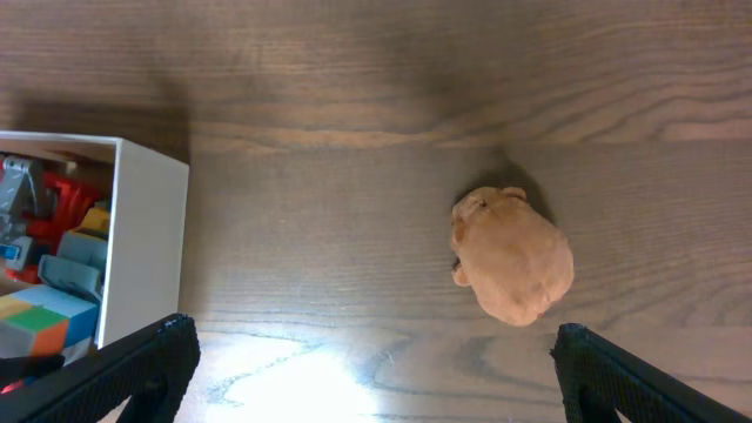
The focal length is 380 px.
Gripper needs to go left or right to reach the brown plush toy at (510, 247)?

Right.

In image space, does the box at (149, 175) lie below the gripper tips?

No.

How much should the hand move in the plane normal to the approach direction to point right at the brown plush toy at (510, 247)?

Right: 101 mm, then down: 72 mm.

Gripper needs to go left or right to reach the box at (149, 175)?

Left.

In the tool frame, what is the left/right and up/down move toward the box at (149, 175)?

Left: 177 mm, then down: 29 mm.

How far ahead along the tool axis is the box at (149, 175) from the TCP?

~210 mm.

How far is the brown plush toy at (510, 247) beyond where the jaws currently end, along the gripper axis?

~175 mm.

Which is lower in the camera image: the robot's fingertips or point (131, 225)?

The robot's fingertips.

